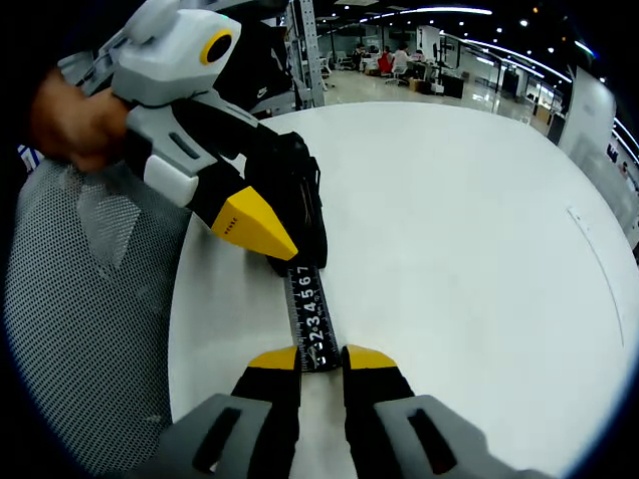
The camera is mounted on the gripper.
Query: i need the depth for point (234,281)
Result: 16.5 cm.
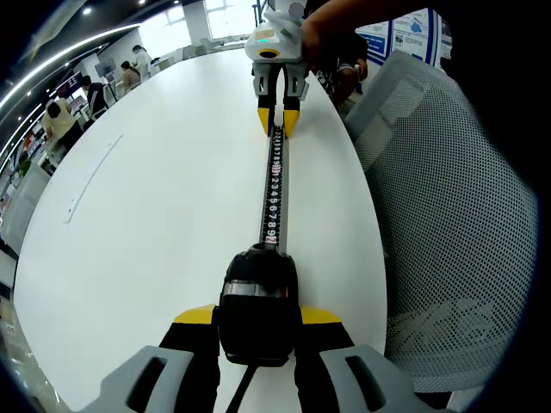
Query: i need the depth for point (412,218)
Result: 16.7 cm.
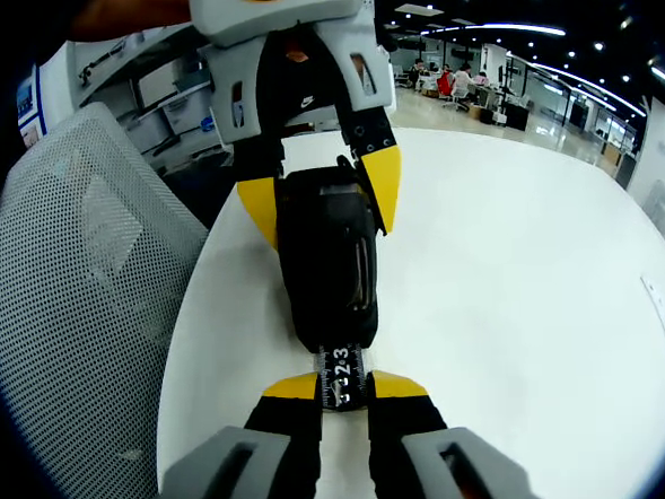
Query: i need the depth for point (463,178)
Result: 27.1 cm.
